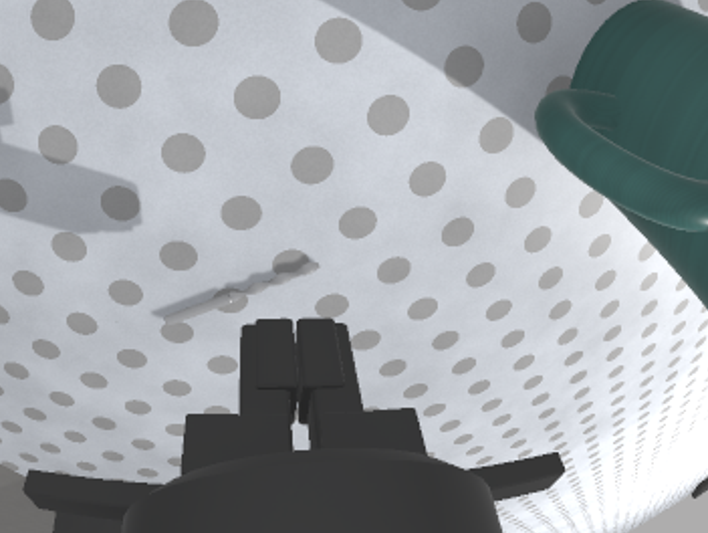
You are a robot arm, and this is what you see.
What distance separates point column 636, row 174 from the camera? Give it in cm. It's about 7.4 centimeters away.
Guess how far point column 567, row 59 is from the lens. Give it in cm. About 12.2 centimeters.
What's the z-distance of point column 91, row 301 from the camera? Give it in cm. I'd estimate 14.3 centimeters.
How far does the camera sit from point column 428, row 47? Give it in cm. About 11.2 centimeters from the camera.
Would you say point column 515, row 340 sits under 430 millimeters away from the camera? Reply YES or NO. YES
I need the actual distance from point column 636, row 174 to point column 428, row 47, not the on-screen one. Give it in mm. Roughly 64 millimeters.
